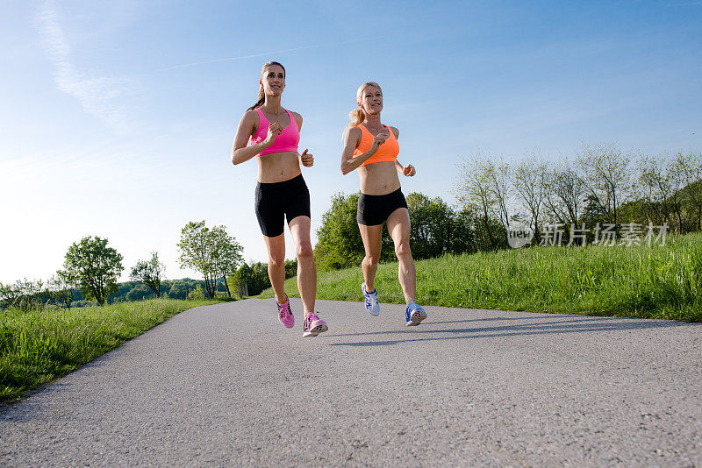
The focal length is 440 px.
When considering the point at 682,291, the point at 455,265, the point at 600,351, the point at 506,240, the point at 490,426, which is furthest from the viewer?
the point at 506,240

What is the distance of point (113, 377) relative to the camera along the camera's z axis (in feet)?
11.6

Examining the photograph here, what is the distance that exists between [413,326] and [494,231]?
35953mm

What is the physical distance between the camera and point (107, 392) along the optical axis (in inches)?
120

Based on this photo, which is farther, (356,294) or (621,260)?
(356,294)

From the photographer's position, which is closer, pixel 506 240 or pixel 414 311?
pixel 414 311

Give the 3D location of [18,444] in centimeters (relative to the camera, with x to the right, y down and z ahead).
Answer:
(-160, 102, 212)

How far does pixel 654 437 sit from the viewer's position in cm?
161

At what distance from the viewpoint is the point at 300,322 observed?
267 inches

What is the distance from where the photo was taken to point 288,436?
193 cm

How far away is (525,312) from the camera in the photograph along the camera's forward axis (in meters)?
5.50

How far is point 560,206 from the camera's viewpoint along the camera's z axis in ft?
129

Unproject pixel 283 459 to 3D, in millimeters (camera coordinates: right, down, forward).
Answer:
(-258, 870, 1690)

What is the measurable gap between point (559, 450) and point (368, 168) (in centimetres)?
418

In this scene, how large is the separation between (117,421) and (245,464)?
1.11m

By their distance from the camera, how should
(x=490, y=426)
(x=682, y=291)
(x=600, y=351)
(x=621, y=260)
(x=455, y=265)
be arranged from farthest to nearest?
(x=455, y=265), (x=621, y=260), (x=682, y=291), (x=600, y=351), (x=490, y=426)

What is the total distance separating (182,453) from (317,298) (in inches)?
475

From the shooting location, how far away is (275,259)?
200 inches

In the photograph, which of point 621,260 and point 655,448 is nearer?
point 655,448

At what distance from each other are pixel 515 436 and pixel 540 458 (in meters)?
0.19

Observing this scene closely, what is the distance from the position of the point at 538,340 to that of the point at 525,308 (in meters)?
2.29

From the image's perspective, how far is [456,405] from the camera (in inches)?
84.2

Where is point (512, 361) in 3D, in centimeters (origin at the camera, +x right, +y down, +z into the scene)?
(108, 85, 294)
